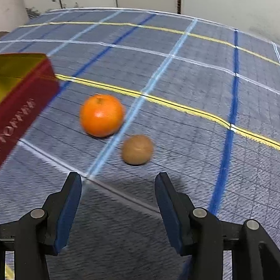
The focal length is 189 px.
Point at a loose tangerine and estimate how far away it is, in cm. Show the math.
Position in the image: (102, 115)
Opposite edges: (79, 115), (124, 116)
Size in the image = √((124 − 79)² + (116 − 115)²) = 45 px
Physical size ≈ 4.0 cm
Distance = focal length × physical size / size in the image = 189 × 4.0 / 45 = 16.8 cm
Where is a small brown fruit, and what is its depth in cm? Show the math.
Position in the image: (137, 149)
Opposite edges: (121, 150), (153, 150)
Size in the image = 153 − 121 = 32 px
Physical size ≈ 2.6 cm
Distance = focal length × physical size / size in the image = 189 × 2.6 / 32 = 15.4 cm
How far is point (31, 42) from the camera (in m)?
0.39
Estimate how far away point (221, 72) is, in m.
0.23
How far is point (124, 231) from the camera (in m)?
0.12
